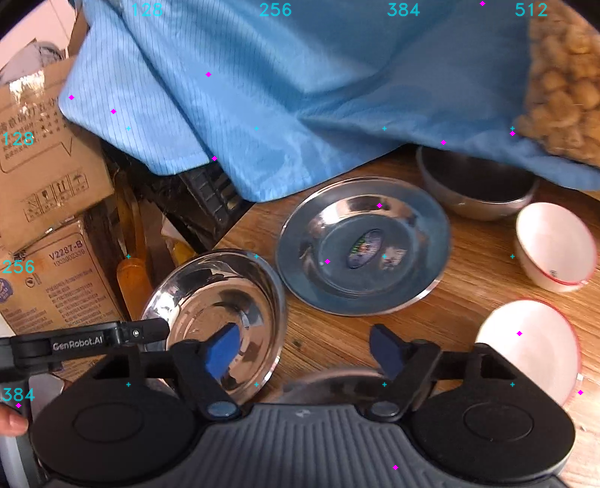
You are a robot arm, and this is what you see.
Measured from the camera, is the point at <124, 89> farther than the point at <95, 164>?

nope

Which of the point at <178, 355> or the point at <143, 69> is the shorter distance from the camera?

Closer: the point at <178, 355>

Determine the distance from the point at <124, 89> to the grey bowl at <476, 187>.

About 13.8 in apart.

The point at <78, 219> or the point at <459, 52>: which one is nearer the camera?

The point at <459, 52>, by the look of it.

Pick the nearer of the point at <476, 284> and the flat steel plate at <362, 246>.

Looks like the point at <476, 284>.

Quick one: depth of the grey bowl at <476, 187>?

It's roughly 9.0 in from the lens.

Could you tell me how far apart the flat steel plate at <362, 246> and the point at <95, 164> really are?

~12.7 in

